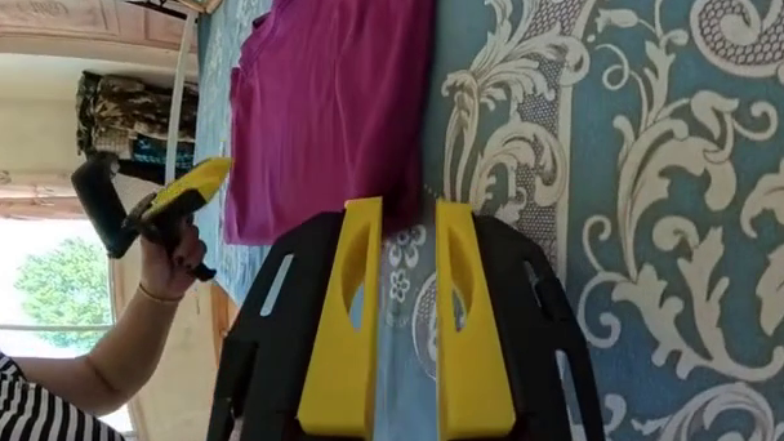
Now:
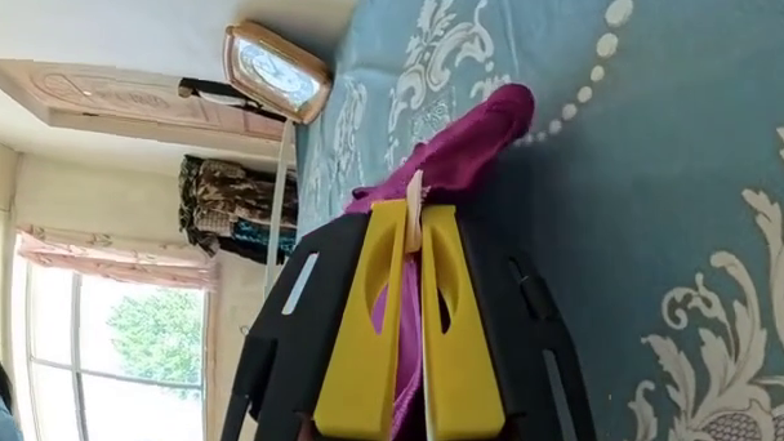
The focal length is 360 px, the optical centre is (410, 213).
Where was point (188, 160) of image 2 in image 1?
[86, 77]
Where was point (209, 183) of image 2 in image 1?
[107, 99]
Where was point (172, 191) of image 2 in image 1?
[69, 114]
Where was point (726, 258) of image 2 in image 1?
out of view
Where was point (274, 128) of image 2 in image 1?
[174, 31]
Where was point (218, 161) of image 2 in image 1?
[116, 76]
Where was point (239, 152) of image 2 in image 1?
[137, 65]
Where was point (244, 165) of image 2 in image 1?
[142, 79]
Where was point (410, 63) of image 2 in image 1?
out of view
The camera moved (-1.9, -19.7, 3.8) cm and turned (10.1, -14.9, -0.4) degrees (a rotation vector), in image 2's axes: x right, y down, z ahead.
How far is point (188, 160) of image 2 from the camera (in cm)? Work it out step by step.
Same point in image 1: (86, 77)
Lens distortion: too large to triangulate
Depth by eye ≈ 259.8 cm
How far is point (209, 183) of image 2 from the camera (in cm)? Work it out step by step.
Same point in image 1: (107, 99)
Lens distortion: too large to triangulate
Depth by eye ≈ 254.8 cm
